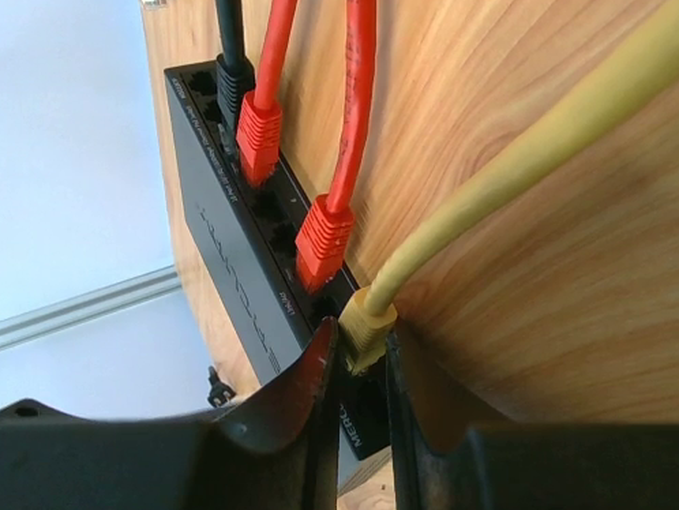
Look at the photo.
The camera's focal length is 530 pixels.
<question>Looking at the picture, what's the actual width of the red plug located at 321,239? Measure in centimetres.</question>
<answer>1.4 centimetres</answer>
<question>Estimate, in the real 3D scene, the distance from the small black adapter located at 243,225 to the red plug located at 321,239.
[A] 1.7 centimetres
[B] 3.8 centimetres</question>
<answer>B</answer>
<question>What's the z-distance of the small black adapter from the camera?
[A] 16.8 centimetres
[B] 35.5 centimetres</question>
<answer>A</answer>
